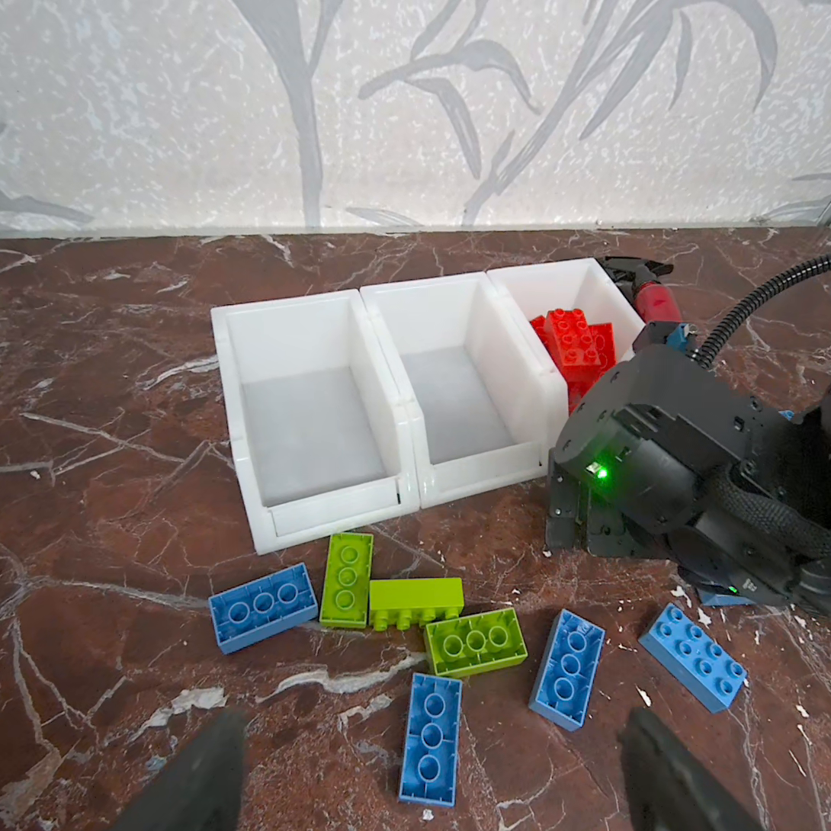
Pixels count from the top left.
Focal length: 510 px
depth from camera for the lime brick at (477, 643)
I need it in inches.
Approximately 13.8 inches

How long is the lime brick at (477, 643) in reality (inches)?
Approximately 2.6 inches

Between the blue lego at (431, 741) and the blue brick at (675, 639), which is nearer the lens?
The blue lego

